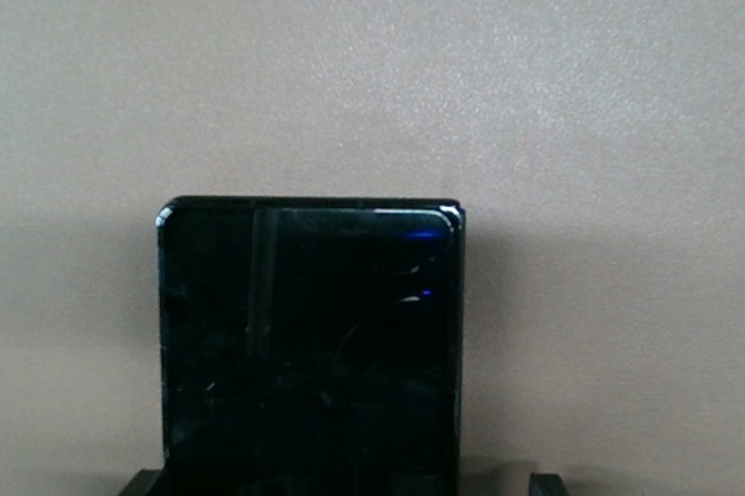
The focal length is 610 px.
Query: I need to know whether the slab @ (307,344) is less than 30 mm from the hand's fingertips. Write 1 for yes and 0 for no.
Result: 0
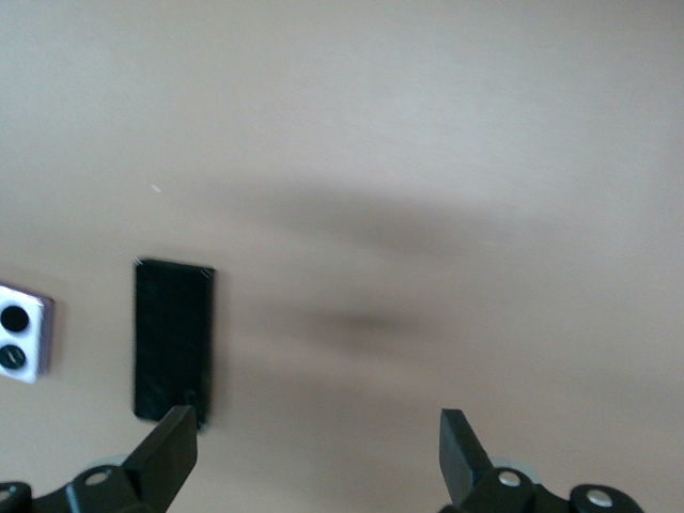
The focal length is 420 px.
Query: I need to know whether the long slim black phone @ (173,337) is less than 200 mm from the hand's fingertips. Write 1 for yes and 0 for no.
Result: 0
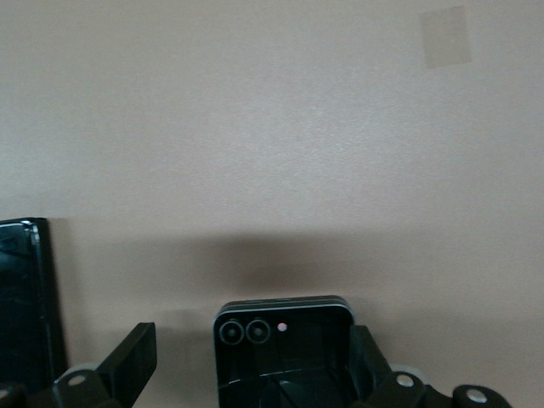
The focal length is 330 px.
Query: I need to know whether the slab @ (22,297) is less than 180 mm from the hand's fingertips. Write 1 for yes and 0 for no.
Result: 1
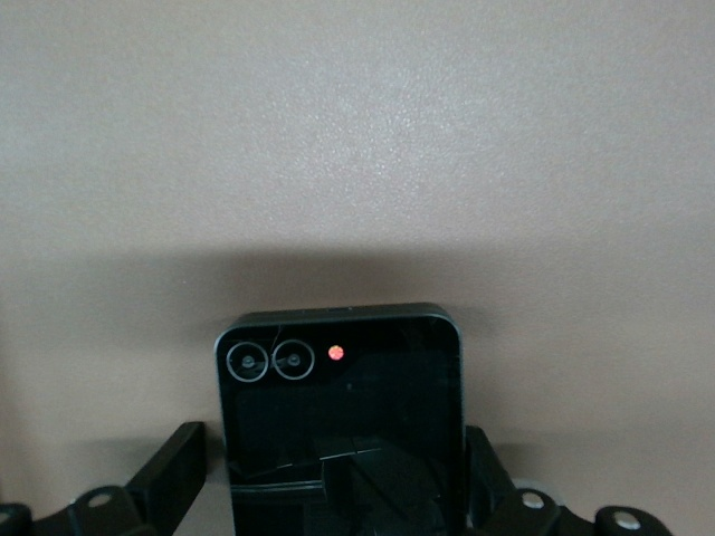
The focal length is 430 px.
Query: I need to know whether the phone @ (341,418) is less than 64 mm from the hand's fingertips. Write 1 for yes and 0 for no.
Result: 1
